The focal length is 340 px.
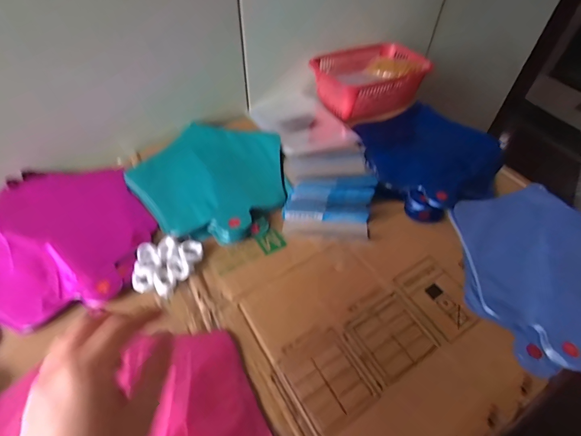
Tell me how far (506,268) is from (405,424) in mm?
240

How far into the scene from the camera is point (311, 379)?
0.34 metres

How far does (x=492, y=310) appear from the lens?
1.274ft

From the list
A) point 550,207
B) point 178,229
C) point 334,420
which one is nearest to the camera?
point 334,420

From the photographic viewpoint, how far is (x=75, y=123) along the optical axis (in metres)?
0.66

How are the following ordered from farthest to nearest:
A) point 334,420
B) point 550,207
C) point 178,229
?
1. point 550,207
2. point 178,229
3. point 334,420

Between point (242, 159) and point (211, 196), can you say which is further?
point (242, 159)

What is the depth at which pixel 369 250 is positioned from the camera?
0.44 meters

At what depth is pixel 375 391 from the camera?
1.104 ft

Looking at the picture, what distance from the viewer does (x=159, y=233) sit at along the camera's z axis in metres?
0.46

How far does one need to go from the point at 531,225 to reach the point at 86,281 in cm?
59.9

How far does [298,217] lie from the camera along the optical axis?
17.94 inches

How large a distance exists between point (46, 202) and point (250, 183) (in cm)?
29.5

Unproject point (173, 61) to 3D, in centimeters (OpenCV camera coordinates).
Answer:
(-21.8, -29.1, 62.8)

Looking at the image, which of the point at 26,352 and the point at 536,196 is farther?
the point at 536,196

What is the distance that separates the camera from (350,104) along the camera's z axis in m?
0.60

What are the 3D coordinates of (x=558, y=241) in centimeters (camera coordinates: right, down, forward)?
(37.7, 3.3, 47.4)

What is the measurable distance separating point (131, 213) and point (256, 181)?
0.18m

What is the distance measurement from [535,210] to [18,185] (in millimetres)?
781

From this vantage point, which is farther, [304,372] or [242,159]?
[242,159]

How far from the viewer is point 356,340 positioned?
365 mm

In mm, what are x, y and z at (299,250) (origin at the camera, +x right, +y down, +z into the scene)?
(12, 42, 438)

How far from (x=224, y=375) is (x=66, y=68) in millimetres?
612
